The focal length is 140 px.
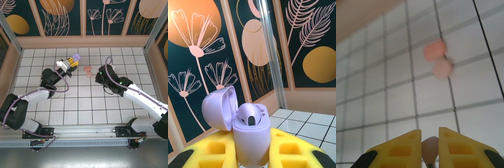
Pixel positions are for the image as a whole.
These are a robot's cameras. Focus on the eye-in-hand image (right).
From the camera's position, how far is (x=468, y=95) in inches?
11.44

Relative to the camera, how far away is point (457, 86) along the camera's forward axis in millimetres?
309

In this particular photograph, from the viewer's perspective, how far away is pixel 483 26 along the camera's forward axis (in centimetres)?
31.0

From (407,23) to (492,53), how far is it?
28.3cm

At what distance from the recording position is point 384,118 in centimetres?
39.9

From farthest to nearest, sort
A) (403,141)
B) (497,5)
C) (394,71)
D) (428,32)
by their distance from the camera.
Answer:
1. (394,71)
2. (428,32)
3. (497,5)
4. (403,141)

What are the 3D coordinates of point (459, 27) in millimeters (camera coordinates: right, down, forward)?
(99, -143, 344)

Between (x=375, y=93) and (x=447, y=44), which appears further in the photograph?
(x=375, y=93)

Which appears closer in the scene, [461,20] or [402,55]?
[461,20]

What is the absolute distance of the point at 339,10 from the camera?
0.545 meters

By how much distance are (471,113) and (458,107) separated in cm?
3.0

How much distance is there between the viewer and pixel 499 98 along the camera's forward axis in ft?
0.845

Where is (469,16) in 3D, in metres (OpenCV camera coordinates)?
(0.122, -0.166, 0.335)

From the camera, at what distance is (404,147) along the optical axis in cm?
7.0

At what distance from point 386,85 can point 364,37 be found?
0.257 meters

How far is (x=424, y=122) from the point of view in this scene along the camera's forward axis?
1.080ft

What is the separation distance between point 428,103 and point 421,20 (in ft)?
0.824
